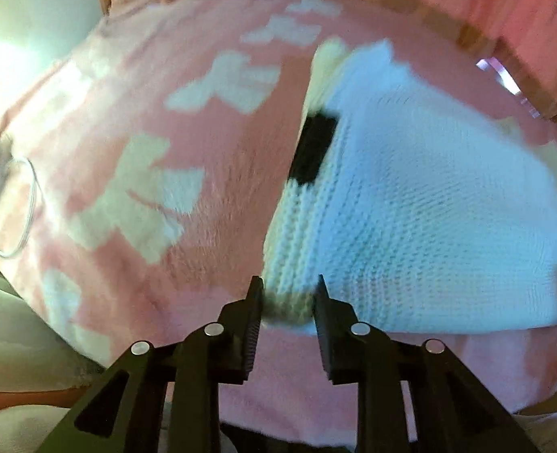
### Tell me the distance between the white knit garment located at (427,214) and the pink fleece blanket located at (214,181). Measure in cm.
~16.5 centimeters

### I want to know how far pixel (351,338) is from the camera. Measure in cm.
~7.1 centimeters

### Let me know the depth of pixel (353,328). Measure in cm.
~7.4 centimeters

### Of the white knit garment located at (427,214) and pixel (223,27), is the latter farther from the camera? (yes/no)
yes

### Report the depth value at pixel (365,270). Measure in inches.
~5.8 inches

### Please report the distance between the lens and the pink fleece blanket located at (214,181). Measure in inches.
~7.2 inches

